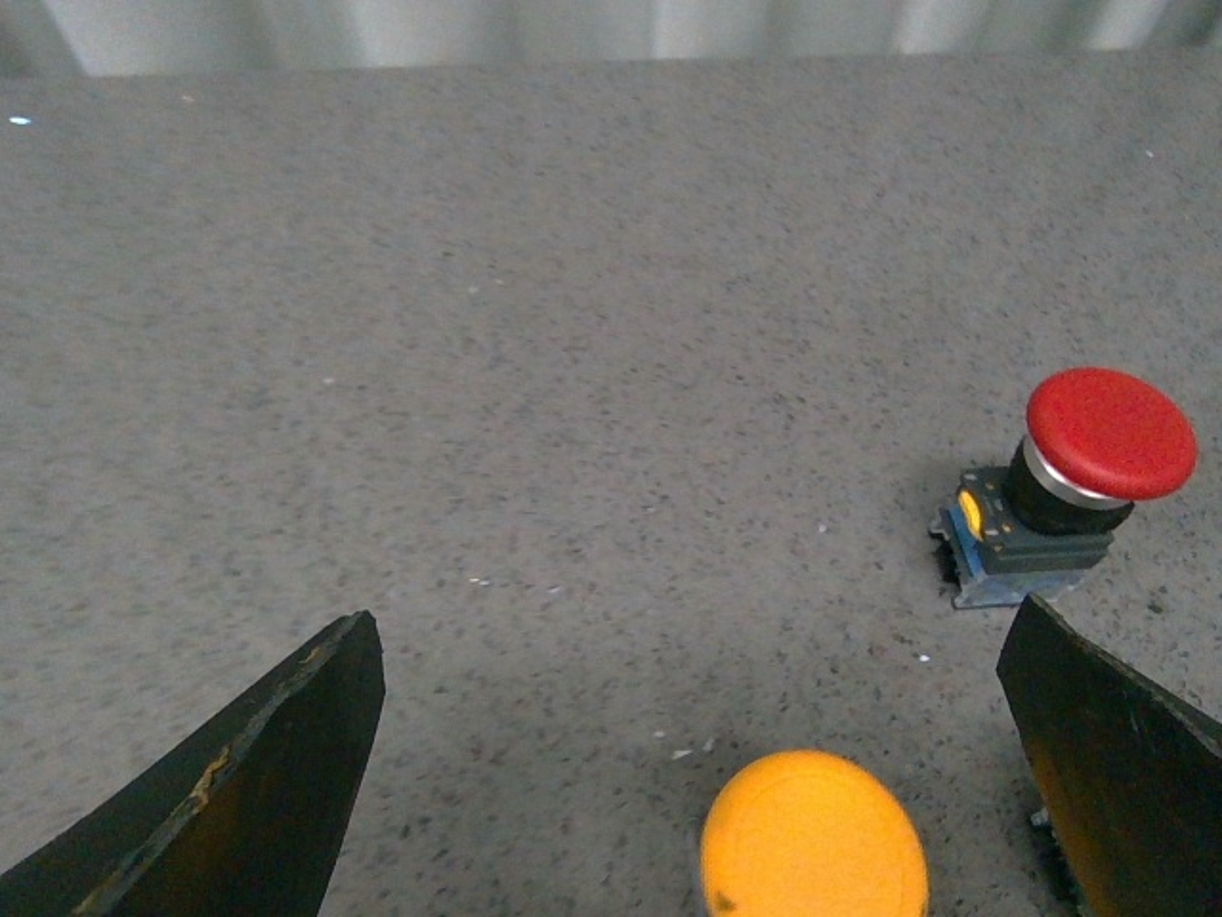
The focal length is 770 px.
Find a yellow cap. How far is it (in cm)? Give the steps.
Location: (804, 839)
Edge pixels: (703, 833), (915, 833)
Size in pixels = 915 - 703 = 212 px
Physical size ≈ 3.6 cm
Depth = focal length · physical size / size in pixels = 770 · 3.6 / 212 = 13.1 cm
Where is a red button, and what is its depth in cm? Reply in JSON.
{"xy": [1104, 428], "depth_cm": 18.1}
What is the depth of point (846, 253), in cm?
33.4
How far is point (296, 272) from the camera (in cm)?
32.8
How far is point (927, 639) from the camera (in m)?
0.23
